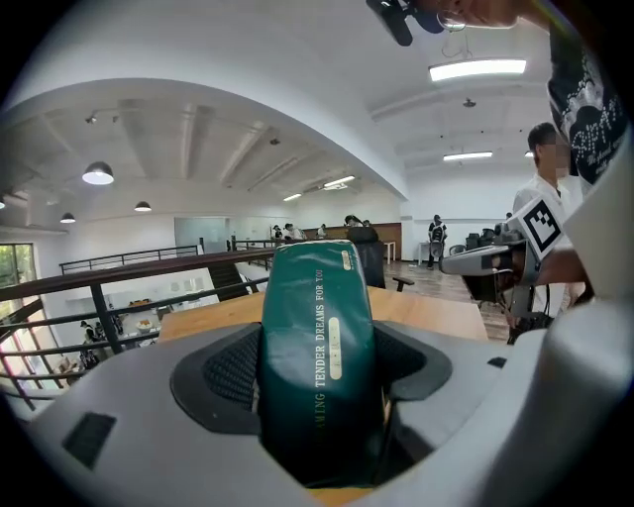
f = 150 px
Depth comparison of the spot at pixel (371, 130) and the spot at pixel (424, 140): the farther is the spot at pixel (424, 140).
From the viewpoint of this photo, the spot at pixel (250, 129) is 275cm away.
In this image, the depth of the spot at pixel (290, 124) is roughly 115cm.
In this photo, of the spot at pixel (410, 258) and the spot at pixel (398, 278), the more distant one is the spot at pixel (410, 258).
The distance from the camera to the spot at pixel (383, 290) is 79cm.
